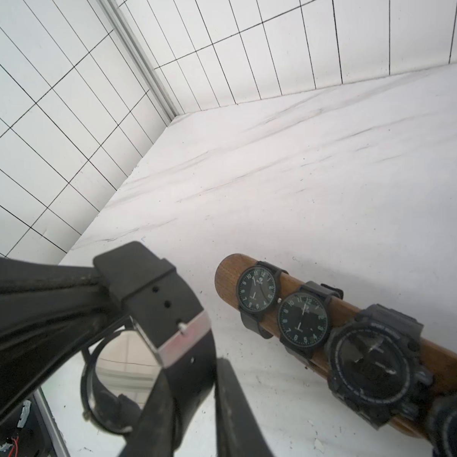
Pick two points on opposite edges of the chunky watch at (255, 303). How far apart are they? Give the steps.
Physical size ≈ 6.1 cm
Edges: (249, 329), (265, 262)
Size in pixels = √((265 - 249)² + (329 - 262)²) = 69 px
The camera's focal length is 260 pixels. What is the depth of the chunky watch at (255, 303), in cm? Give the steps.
Distance from the camera = focal length × physical size / size in pixels = 260 × 6.1 / 69 = 23.0 cm
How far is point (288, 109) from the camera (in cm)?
53.6
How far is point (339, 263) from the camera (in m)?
0.298
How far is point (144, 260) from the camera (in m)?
0.095
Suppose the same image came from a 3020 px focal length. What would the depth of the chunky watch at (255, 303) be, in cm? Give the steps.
Distance from the camera = focal length × physical size / size in pixels = 3020 × 6.1 / 69 = 267.0 cm
